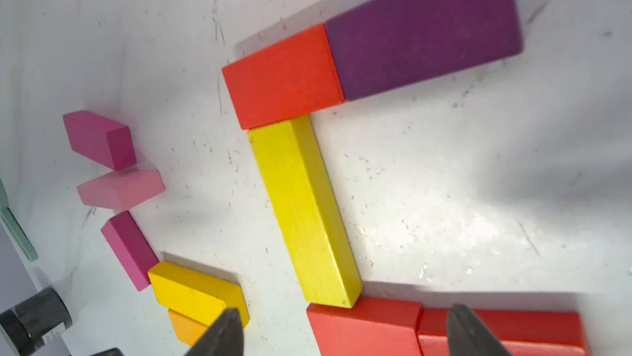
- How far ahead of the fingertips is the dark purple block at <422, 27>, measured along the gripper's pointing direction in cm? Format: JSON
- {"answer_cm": 4}
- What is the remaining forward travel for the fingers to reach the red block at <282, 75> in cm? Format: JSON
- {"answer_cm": 7}
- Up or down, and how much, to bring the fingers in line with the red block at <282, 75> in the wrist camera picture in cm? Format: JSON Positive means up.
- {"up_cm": 5}
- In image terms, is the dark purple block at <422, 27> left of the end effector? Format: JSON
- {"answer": false}
